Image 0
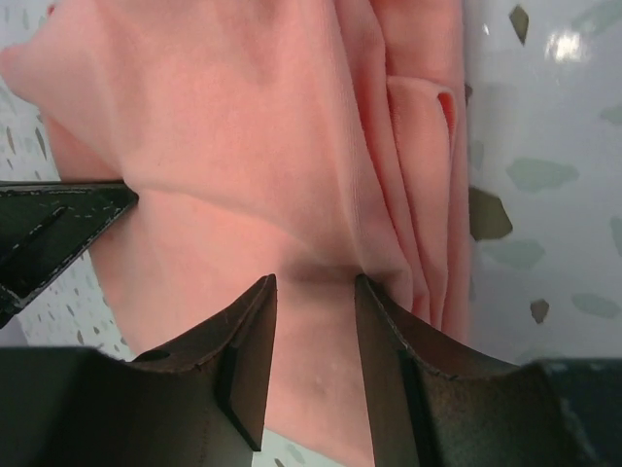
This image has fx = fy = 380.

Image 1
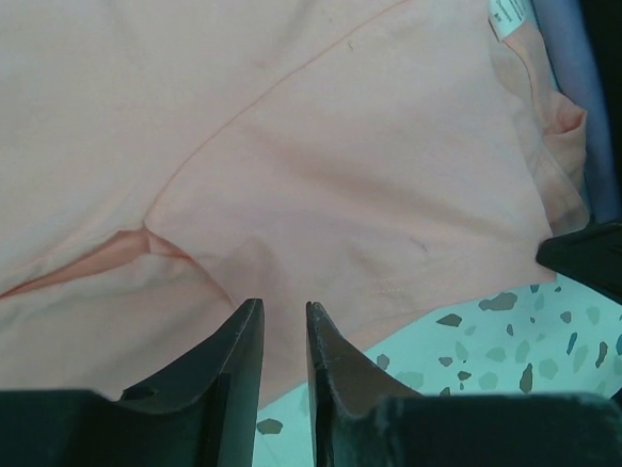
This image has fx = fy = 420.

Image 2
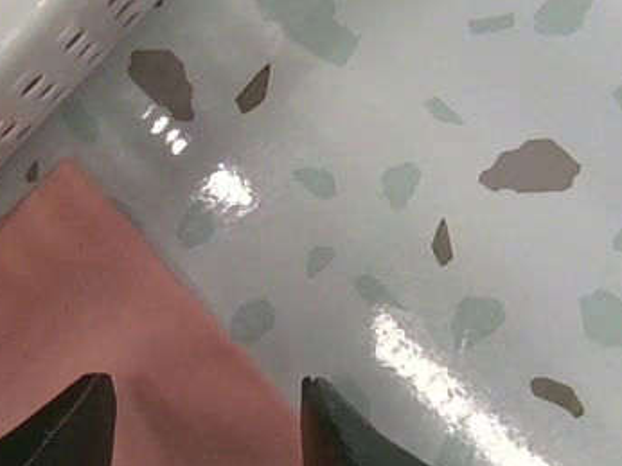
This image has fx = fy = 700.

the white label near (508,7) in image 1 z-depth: 251 mm
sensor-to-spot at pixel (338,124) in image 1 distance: 206 mm
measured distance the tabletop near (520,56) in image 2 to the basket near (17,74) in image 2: 123 mm
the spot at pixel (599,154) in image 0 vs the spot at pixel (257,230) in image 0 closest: The spot at pixel (599,154) in image 0
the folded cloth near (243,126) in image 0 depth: 147 mm
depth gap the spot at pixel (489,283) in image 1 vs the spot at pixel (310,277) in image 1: 39 mm
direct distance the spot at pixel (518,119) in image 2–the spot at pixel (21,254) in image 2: 123 mm
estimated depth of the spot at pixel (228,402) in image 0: 73 mm
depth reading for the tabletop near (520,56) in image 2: 171 mm
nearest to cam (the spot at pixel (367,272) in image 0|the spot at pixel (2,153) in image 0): The spot at pixel (367,272) in image 0
